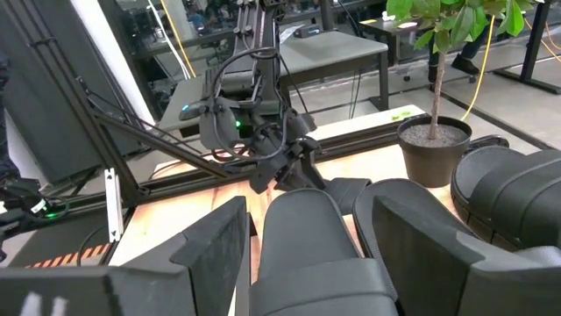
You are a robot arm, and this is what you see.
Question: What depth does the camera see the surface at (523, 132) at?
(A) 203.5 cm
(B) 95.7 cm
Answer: A

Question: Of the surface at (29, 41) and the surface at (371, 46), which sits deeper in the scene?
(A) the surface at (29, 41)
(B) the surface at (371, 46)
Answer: B

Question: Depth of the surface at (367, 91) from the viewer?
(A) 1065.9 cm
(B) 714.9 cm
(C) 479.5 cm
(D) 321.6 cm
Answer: D

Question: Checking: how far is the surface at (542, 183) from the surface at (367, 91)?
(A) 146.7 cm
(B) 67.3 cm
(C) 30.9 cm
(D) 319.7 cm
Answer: D

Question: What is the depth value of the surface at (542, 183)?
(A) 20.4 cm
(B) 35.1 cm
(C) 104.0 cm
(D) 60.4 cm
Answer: A

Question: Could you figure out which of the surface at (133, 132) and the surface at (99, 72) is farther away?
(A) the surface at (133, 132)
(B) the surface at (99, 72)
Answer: B

